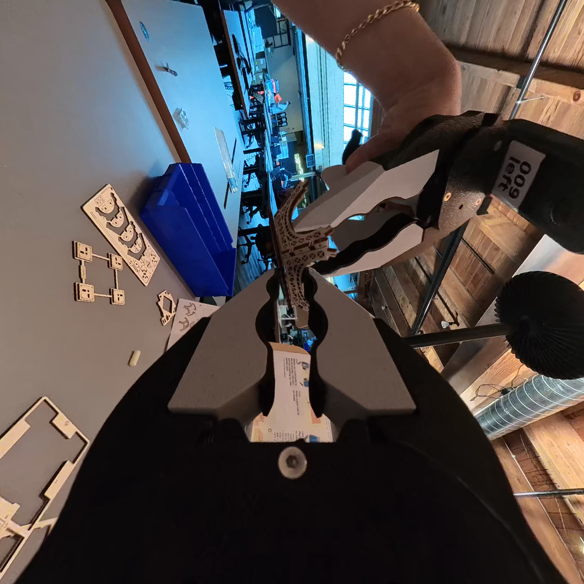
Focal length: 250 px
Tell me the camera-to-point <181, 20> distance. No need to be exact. 90 cm
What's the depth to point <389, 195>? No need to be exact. 15 cm
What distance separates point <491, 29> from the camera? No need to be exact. 260 cm
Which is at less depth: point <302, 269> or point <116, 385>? point <302, 269>
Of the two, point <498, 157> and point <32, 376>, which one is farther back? point <32, 376>
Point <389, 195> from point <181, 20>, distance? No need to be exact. 129 cm
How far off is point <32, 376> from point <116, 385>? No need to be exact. 12 cm
